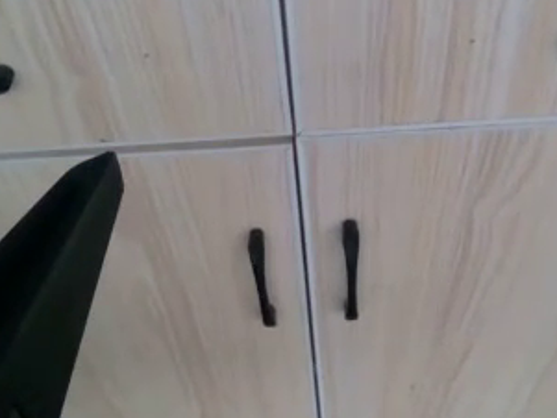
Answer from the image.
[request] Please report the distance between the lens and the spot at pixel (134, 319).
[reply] about 61.1 centimetres
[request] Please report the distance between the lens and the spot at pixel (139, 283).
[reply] about 55.7 centimetres
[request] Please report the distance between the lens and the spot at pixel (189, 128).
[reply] about 40.0 centimetres
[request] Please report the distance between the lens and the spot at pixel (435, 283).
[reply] about 58.4 centimetres
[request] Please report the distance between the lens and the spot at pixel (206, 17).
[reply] about 33.4 centimetres
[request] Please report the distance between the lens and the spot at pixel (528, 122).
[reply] about 41.5 centimetres
